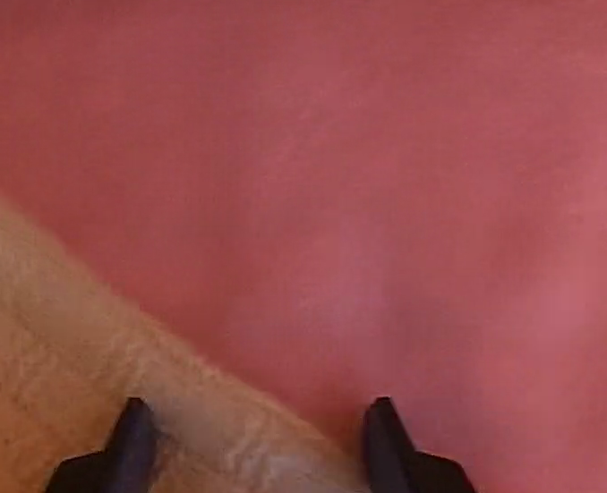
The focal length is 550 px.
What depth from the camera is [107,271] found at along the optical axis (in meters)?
0.16

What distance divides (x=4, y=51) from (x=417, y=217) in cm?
19.2

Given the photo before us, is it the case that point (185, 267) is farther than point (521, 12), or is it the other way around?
point (521, 12)

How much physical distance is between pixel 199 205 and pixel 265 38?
0.265 feet

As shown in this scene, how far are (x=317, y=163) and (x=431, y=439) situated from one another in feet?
0.30

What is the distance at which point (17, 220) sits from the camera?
0.16m

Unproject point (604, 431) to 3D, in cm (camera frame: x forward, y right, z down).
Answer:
(13.7, 9.0, 5.2)

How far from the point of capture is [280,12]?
0.704 ft

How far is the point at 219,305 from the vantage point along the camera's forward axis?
0.498 ft

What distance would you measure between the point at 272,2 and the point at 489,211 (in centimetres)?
12.7

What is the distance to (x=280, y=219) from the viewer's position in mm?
164

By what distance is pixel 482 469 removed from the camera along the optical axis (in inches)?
5.29

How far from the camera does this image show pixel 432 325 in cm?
15.3

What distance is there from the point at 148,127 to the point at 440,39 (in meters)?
0.12

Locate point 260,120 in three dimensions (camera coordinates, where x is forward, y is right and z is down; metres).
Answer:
(0.183, -0.014, -0.043)

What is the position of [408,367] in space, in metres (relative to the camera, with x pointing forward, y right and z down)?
(0.147, 0.029, 0.033)

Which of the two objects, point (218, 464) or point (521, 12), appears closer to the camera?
point (218, 464)

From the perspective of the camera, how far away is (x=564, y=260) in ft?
0.54

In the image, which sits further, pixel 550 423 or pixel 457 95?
pixel 457 95

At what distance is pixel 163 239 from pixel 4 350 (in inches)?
2.28

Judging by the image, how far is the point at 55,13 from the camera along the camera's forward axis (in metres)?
0.22
